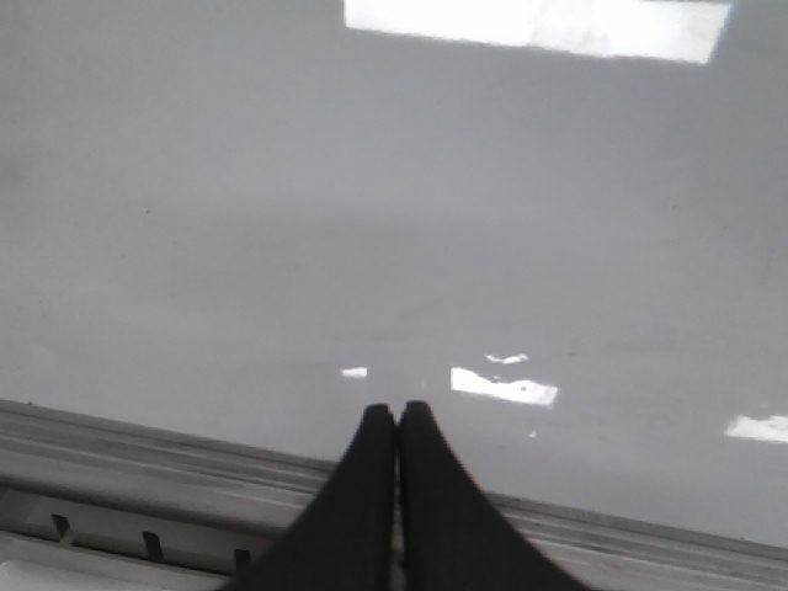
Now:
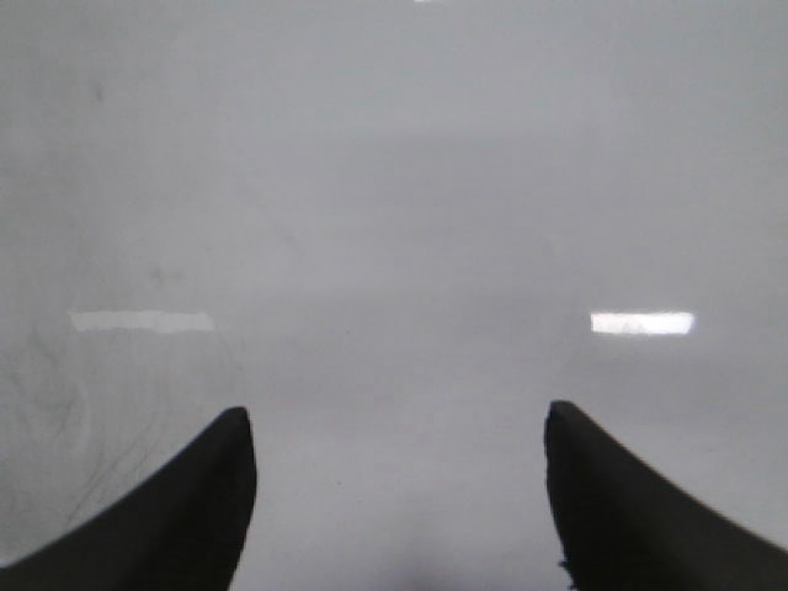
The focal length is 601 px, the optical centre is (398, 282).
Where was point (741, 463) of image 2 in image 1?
[710, 235]
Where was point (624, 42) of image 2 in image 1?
out of view
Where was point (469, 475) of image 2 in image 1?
[346, 223]
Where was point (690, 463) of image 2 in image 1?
[644, 230]
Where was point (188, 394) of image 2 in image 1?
out of view
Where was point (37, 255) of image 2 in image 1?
out of view
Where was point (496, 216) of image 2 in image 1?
out of view
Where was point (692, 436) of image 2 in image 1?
[652, 193]
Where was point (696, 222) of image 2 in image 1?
out of view
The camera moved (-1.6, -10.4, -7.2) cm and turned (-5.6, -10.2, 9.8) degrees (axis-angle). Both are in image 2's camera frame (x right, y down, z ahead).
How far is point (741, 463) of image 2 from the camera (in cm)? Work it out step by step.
Same point in image 1: (710, 235)
Lens distortion: small
With the camera's turn undone = (710, 235) rotated by (5.6, 10.2, -9.8) degrees = (848, 96)
Shift in y = 96 − 463 = -367 px
Pixels from centre = 96 − 282 = -186 px
Depth = (focal length × move down − pixels from centre × move ahead) ÷ shift = (601 × (-10.4) − (-186) × (-7.2)) ÷ (-367) = (-6250.4 − 1339.2) ÷ (-367) = -7589.6 ÷ (-367) = 20.7 cm
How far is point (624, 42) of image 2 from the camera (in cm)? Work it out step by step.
Same point in image 1: out of view, so can't triangulate
Depth by eye ≈ 20.7 cm
